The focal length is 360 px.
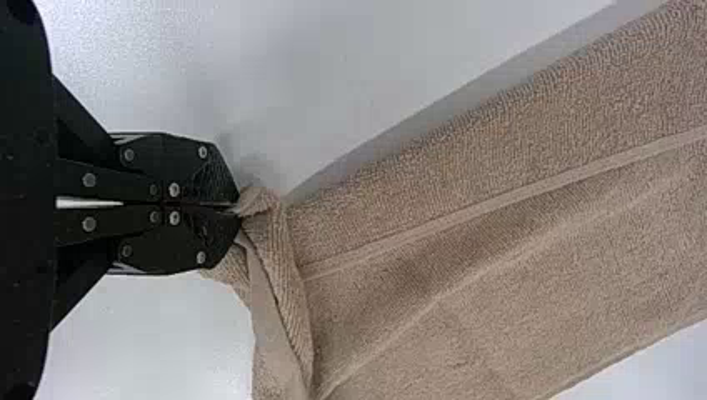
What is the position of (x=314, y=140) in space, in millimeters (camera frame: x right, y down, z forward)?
(-29, -37, 235)

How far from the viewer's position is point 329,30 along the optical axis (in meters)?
0.215

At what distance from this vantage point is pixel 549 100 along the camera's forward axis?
22.9cm

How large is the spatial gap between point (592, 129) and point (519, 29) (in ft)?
0.264

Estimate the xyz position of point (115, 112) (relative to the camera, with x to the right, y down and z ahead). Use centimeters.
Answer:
(-14.6, -5.2, 21.5)

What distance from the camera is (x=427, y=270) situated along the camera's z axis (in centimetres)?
24.5

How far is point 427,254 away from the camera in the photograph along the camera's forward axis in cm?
24.3

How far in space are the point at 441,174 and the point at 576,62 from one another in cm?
11.2

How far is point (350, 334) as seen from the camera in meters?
0.253

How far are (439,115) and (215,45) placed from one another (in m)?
0.143

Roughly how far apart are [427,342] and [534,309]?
0.083 metres

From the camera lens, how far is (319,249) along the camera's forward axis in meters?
0.235

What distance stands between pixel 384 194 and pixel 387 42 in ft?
0.306

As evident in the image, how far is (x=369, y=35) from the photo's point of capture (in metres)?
0.218

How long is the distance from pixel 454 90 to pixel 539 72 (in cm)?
5.6

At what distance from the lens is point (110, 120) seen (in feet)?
0.708

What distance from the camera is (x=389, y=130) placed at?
23.7 centimetres

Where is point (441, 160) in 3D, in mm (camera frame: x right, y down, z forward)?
(52, -24, 232)
